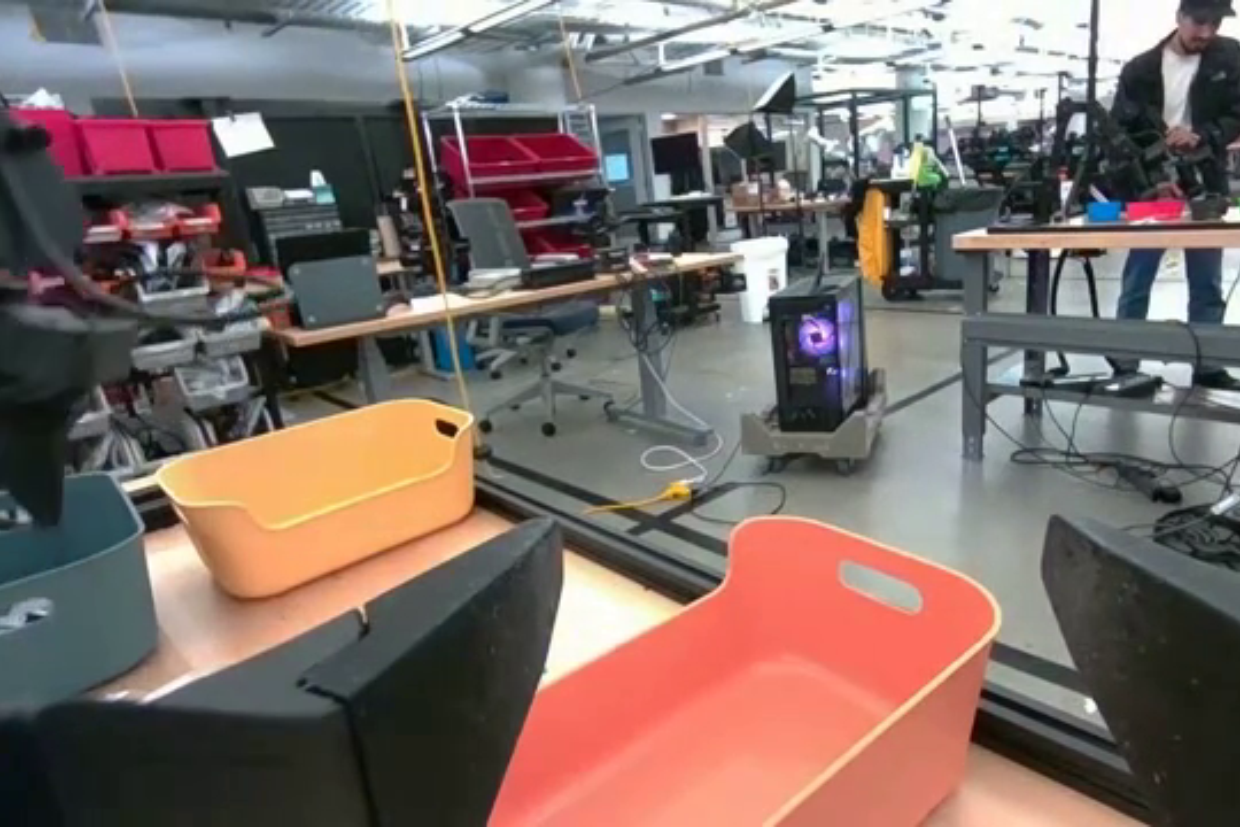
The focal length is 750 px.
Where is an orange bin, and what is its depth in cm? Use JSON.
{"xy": [779, 713], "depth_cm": 34.9}
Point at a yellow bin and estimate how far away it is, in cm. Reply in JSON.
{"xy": [283, 527], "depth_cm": 49.3}
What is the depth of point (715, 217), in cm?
489.5
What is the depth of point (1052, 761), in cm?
30.8
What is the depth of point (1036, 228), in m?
2.15
